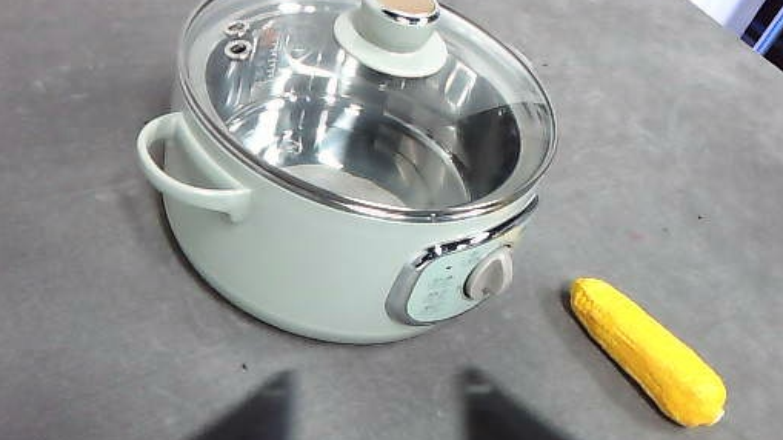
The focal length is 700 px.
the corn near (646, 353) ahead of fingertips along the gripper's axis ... 313 millimeters
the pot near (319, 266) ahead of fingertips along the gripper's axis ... 246 millimeters
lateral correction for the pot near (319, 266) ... left
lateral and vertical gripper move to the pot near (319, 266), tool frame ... left: 32 millimeters, down: 72 millimeters
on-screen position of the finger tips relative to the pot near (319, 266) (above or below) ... below
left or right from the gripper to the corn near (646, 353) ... right
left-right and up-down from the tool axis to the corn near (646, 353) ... right: 186 millimeters, down: 163 millimeters
